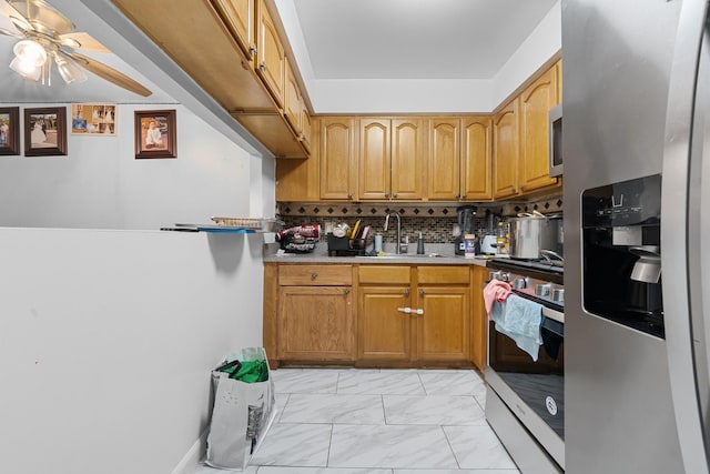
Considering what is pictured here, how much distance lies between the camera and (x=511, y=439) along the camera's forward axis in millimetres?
1588

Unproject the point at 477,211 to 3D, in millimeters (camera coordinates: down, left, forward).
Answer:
(-248, -1193, 3355)

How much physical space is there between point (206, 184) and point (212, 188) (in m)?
0.05

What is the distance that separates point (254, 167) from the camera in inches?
104

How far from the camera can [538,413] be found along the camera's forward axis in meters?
1.34

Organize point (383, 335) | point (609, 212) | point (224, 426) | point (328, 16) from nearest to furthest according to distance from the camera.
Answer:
point (609, 212) < point (224, 426) < point (328, 16) < point (383, 335)

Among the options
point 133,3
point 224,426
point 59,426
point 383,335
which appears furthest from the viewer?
point 383,335

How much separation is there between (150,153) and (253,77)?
1812 millimetres

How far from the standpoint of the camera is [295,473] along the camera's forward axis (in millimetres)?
1498

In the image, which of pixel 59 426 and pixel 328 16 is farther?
pixel 328 16

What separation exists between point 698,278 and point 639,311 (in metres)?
0.30

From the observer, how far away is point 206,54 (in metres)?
1.32

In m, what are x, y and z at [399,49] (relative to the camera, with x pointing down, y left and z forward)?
(-1.40, -0.34, 2.58)

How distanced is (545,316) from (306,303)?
1797mm

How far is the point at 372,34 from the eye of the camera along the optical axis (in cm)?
240

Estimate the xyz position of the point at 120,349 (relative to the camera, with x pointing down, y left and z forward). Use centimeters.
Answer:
(34, 72, 106)

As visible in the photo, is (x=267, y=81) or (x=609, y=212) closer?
(x=609, y=212)

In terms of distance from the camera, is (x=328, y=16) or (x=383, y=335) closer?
(x=328, y=16)

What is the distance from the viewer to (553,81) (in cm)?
215

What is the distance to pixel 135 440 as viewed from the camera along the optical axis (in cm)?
112

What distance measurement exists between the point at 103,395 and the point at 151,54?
115 centimetres

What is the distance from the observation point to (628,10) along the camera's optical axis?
2.08 feet

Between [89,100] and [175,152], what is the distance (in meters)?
0.91
